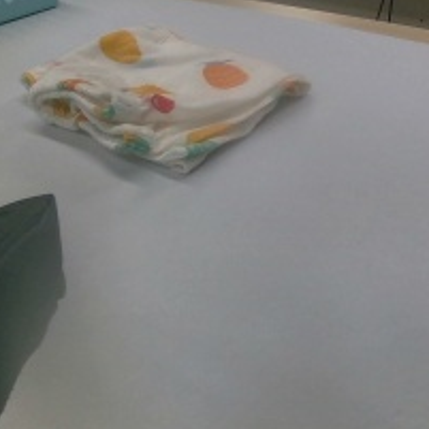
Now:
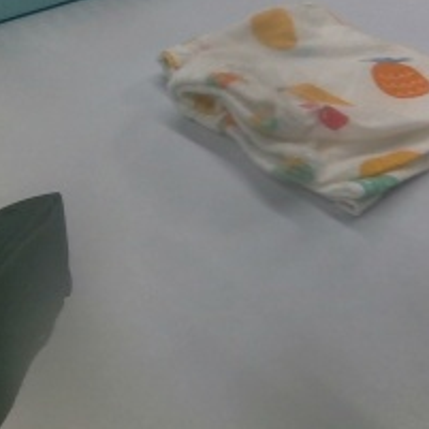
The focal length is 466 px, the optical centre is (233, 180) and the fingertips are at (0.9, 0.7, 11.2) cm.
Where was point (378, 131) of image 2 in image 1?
[201, 110]
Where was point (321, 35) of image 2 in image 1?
[162, 49]
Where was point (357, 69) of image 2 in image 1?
[191, 71]
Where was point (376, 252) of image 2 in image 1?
[202, 198]
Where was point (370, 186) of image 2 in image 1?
[192, 148]
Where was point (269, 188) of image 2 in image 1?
[118, 164]
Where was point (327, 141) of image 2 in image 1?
[162, 123]
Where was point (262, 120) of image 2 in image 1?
[102, 108]
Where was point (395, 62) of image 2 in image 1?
[222, 63]
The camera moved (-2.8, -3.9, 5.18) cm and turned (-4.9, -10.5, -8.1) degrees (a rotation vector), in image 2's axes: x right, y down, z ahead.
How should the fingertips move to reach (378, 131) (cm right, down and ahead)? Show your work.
Match in image 1: (201, 110)
Lens distortion: small
With the camera's turn undone = (201, 110) rotated by (4.9, 10.5, 8.1) degrees = (300, 70)
Shift in x = 300 − 378 = -78 px
Pixels from centre = 300 − 233 = 67 px
Depth = (focal length × move right − pixels from centre × move ahead) ÷ shift = (466 × (-2.8) − 67 × 5.18) ÷ (-78) = (-1304.8 − 347.06) ÷ (-78) = -1651.86 ÷ (-78) = 21.2 cm
Right of the camera = (x − centre x) × depth ÷ focal length = (378 − 233) × 21.2 ÷ 466 = 6.6 cm
Down from the camera = (y − centre y) × depth ÷ focal length = (131 − 180) × 21.2 ÷ 466 = -2.2 cm
From the fingertips = (right, down, depth) − fingertips = (6.6, -2.2, 21.2) − (0.9, 0.7, 11.2) = (5.7, -2.9, 10.0) cm
Is that point where the fingertips would close? no
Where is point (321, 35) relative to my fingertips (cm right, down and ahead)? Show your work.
Match in image 1: (162, 49)
Lens distortion: small
With the camera's turn undone = (162, 49) rotated by (4.9, 10.5, 8.1) degrees = (269, 3)
Shift in x = 269 − 321 = -52 px
Pixels from centre = 269 − 233 = 36 px
Depth = (focal length × move right − pixels from centre × move ahead) ÷ shift = (466 × (-2.8) − 36 × 5.18) ÷ (-52) = (-1304.8 − 186.48) ÷ (-52) = -1491.28 ÷ (-52) = 28.7 cm
Right of the camera = (x − centre x) × depth ÷ focal length = (321 − 233) × 28.7 ÷ 466 = 5.4 cm
Down from the camera = (y − centre y) × depth ÷ focal length = (35 − 180) × 28.7 ÷ 466 = -8.9 cm
From the fingertips = (right, down, depth) − fingertips = (5.4, -8.9, 28.7) − (0.9, 0.7, 11.2) = (4.5, -9.6, 17.5) cm
Is that point where the fingertips would close? no
